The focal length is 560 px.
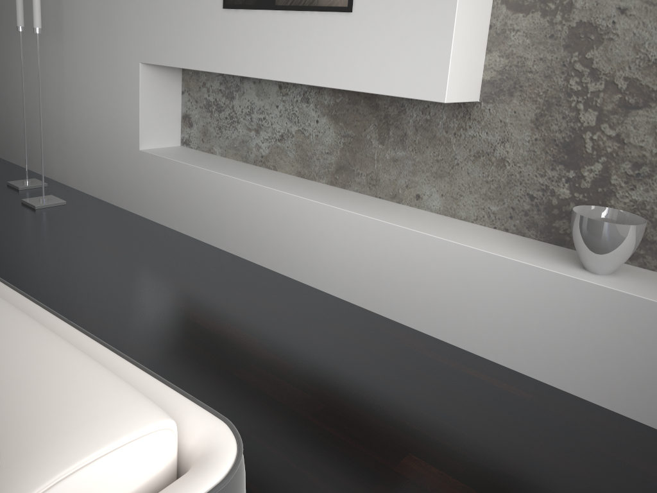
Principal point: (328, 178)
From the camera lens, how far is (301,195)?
2492mm

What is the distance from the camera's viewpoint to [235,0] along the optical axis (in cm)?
256

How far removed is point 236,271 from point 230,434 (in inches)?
82.0

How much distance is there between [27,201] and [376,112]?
217 centimetres

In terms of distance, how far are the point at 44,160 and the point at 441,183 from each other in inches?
115

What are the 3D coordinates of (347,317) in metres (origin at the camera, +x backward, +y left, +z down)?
(-2.23, -0.07, 0.55)

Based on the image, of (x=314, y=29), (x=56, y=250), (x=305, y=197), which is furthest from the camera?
(x=56, y=250)

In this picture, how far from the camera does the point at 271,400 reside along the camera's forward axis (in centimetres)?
167

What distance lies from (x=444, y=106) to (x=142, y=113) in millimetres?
1749

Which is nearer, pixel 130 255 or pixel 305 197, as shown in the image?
pixel 305 197

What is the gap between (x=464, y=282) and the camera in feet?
6.62

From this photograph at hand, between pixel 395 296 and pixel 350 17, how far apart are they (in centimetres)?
110

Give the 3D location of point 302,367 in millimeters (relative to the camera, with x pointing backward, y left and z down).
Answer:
(-1856, 85, 620)

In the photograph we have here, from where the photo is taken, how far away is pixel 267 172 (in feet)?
9.47

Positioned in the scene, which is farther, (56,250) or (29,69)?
(29,69)

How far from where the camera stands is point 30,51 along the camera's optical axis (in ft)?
12.7

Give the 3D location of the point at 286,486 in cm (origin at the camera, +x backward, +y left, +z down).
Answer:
(-135, 10, 74)

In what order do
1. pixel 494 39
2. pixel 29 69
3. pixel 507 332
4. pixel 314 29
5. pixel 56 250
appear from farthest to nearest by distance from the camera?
pixel 29 69
pixel 56 250
pixel 314 29
pixel 494 39
pixel 507 332

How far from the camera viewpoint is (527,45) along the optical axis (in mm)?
2050

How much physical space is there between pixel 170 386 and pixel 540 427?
1.40 metres

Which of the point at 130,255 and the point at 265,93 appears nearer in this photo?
the point at 130,255

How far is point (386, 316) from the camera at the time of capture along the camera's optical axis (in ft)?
7.40

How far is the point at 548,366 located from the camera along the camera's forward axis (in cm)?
186
